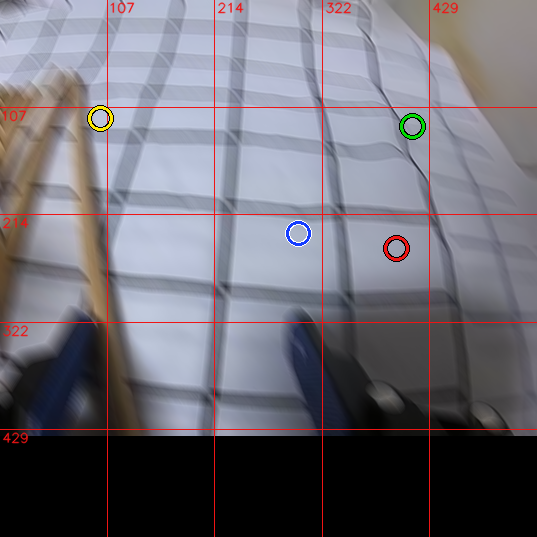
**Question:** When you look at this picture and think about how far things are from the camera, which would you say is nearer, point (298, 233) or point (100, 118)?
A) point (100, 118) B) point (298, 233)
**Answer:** B

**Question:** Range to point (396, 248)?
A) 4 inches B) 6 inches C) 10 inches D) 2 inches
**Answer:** B

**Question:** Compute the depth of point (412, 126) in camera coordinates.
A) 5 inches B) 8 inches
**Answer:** B

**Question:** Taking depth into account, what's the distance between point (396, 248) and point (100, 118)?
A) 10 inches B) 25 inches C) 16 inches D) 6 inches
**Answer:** D

